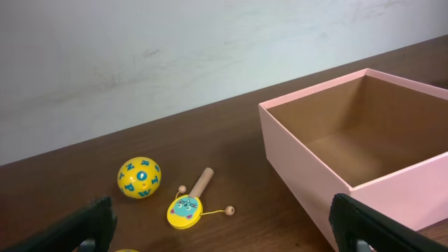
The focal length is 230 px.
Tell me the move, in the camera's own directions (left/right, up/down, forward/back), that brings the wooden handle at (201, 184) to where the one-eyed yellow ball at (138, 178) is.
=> Left: 88 mm, up: 12 mm, back: 16 mm
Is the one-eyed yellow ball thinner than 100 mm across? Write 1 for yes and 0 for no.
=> 1
